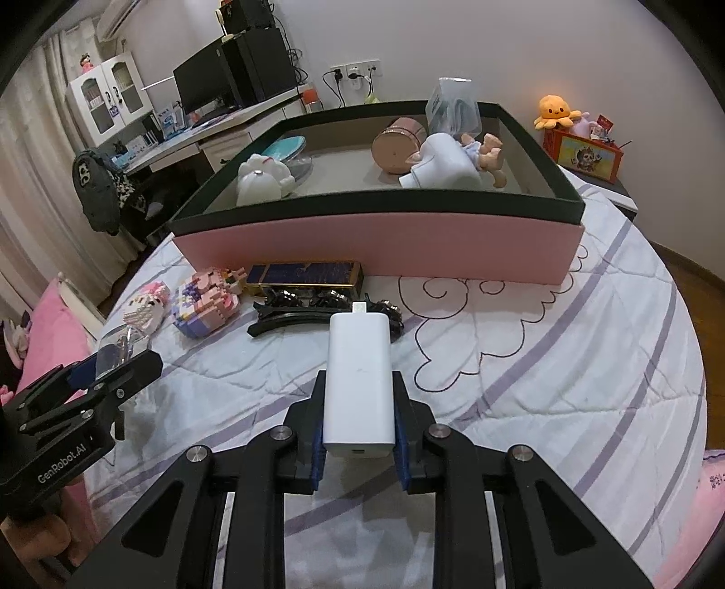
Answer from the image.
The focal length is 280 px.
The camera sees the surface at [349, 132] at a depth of 304 mm.
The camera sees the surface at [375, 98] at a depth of 1010 mm.
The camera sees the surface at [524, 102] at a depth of 778 mm.
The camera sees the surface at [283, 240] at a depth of 168 mm.
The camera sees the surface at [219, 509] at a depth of 57 mm.
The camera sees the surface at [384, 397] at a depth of 86 mm.
